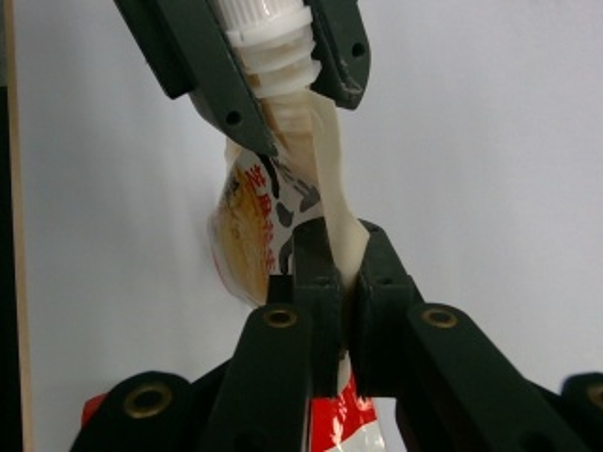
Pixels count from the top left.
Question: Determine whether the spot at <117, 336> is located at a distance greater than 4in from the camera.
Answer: yes

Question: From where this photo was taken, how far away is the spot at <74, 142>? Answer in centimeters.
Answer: approx. 23.7cm

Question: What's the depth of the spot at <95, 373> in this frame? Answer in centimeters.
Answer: approx. 21.8cm

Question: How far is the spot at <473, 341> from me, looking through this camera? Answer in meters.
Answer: approx. 0.062m

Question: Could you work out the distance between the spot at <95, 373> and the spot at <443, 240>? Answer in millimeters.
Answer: approx. 228mm

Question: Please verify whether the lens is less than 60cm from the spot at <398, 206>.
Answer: yes

